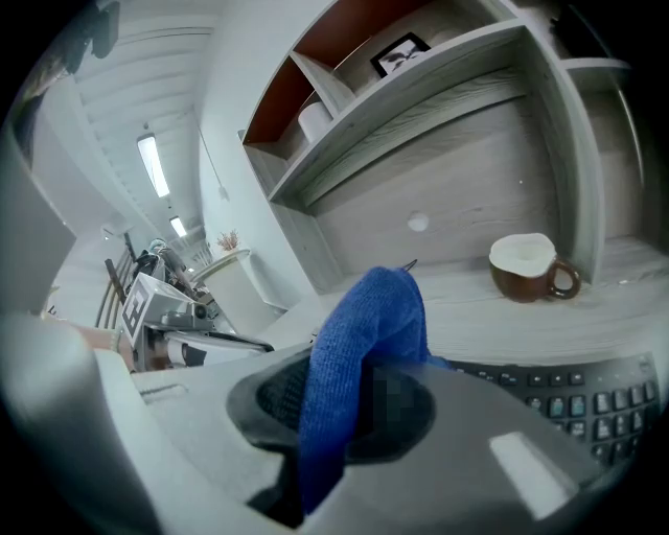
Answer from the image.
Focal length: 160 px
Prompt: What's the straight distance from point (279, 155) over to point (454, 206) (cm)?
Response: 54.5

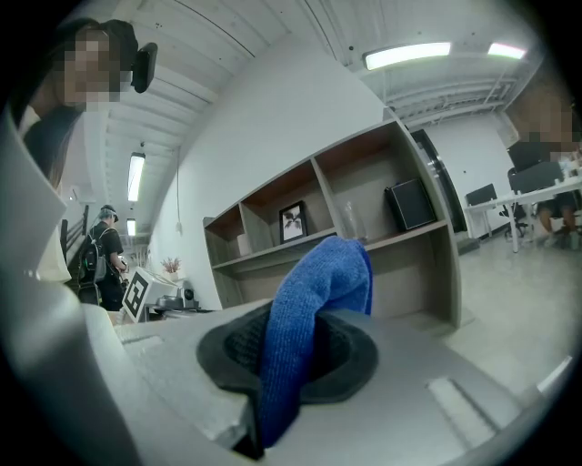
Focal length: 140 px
Prompt: What's the straight distance from the cloth located at (314, 292) over to point (417, 196) (cm)?
Response: 37.5

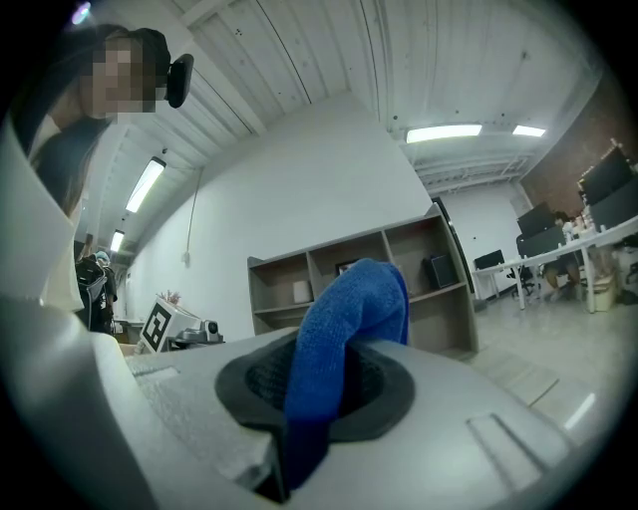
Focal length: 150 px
Prompt: What's the straight distance from the cloth located at (349, 309) over to point (239, 250) (cm)?
Response: 105.9

